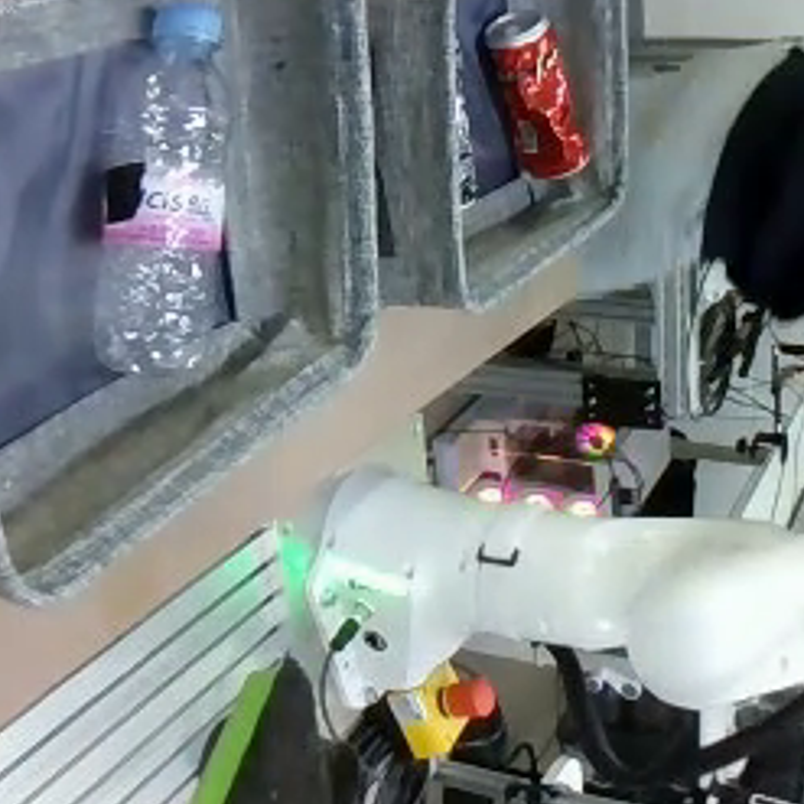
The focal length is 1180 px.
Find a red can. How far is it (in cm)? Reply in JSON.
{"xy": [551, 151], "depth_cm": 89.0}
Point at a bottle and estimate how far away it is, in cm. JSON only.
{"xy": [161, 239], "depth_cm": 49.7}
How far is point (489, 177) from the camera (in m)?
0.876
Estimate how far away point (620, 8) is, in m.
0.901
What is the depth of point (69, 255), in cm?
49.8
